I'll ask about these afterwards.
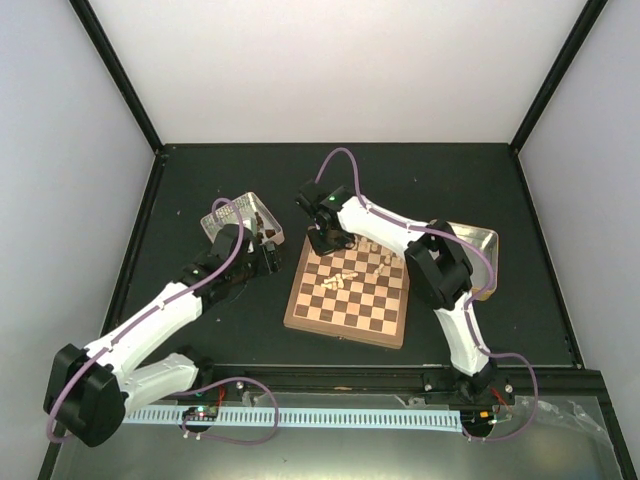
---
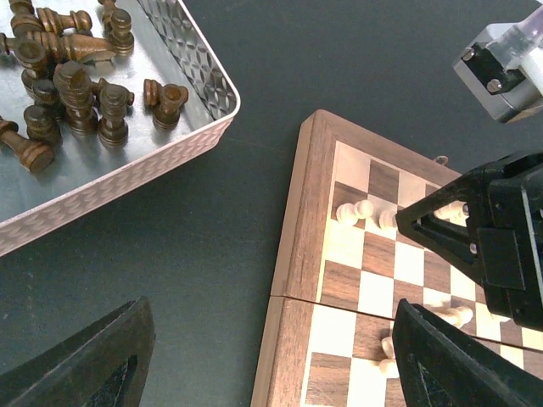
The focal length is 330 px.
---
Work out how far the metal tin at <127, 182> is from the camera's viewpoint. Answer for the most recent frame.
18.7 centimetres.

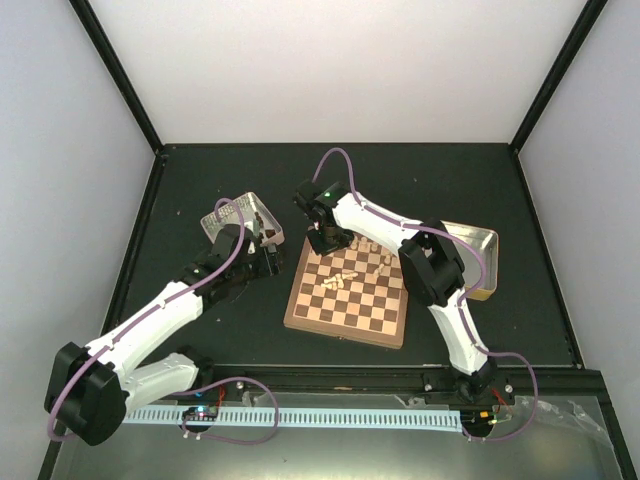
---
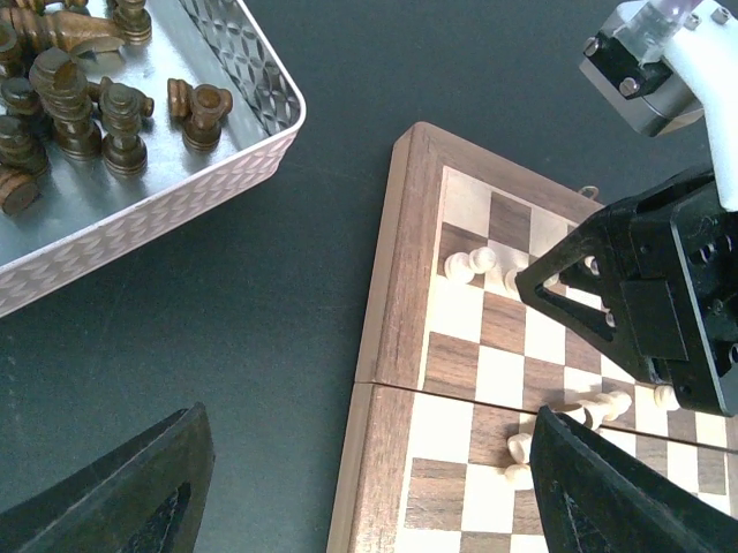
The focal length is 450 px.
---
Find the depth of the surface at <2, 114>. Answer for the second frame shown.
18.5 centimetres.

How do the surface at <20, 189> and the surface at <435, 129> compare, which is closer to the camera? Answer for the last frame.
The surface at <20, 189>.

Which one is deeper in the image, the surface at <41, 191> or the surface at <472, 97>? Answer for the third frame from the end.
The surface at <472, 97>.

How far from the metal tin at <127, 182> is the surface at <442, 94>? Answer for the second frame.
34.4 centimetres.

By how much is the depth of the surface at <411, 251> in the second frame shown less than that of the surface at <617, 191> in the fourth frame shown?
9.1 centimetres.

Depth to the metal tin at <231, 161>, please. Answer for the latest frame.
16.9 centimetres.

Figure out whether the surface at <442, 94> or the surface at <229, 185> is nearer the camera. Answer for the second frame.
The surface at <229, 185>.

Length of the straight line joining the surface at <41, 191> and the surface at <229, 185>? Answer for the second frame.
11.2 centimetres.

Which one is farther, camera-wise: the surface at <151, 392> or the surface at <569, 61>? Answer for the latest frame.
The surface at <569, 61>.

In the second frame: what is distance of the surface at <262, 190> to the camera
24.5 centimetres.

